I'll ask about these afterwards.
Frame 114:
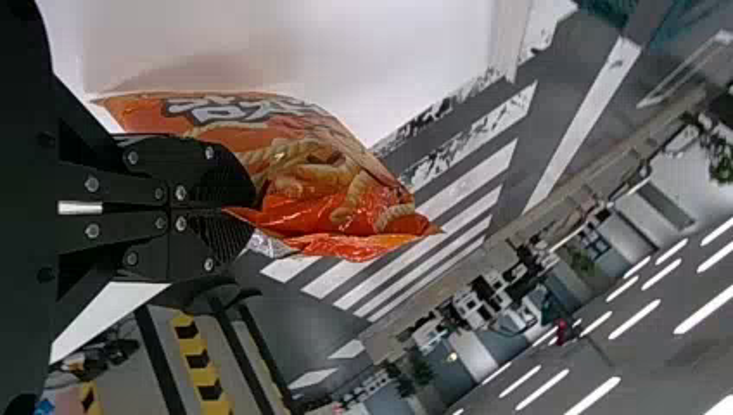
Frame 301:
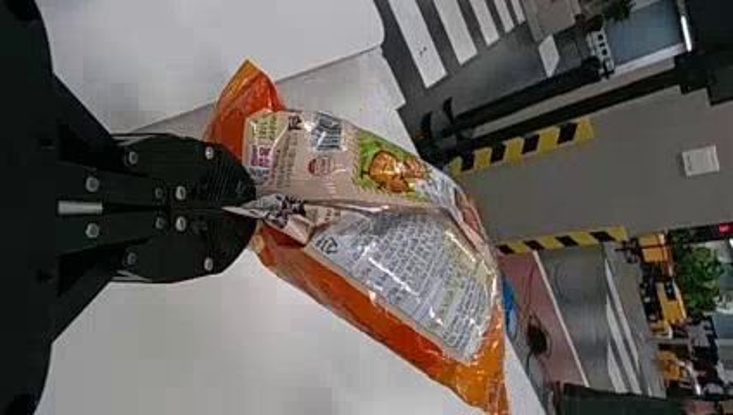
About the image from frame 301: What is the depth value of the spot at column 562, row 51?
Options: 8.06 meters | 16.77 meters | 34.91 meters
8.06 meters
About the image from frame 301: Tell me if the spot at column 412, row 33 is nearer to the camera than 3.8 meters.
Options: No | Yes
Yes
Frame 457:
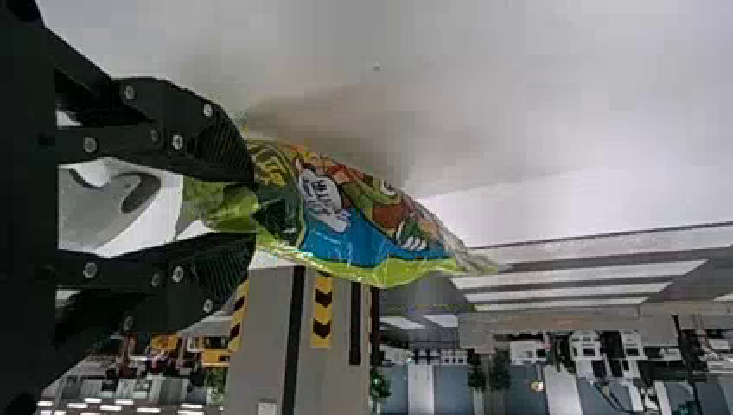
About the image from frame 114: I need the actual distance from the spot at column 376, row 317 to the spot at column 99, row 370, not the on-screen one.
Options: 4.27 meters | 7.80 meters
4.27 meters
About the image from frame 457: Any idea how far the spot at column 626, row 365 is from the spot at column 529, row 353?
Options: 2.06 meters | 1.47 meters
2.06 meters
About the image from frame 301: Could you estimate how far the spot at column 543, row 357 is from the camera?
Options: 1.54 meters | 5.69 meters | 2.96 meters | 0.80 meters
2.96 meters
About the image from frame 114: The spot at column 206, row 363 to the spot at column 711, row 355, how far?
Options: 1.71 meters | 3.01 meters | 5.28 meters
5.28 meters
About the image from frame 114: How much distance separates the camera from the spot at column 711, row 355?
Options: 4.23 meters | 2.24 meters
4.23 meters
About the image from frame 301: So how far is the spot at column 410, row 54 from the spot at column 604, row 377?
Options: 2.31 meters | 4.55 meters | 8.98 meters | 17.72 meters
4.55 meters
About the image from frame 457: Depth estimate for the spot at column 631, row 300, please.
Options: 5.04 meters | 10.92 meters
5.04 meters
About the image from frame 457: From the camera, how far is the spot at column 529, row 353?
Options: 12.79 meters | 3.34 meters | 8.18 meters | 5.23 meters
8.18 meters
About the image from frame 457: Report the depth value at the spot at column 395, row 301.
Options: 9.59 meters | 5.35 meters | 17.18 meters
5.35 meters
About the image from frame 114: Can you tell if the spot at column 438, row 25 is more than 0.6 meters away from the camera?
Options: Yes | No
No
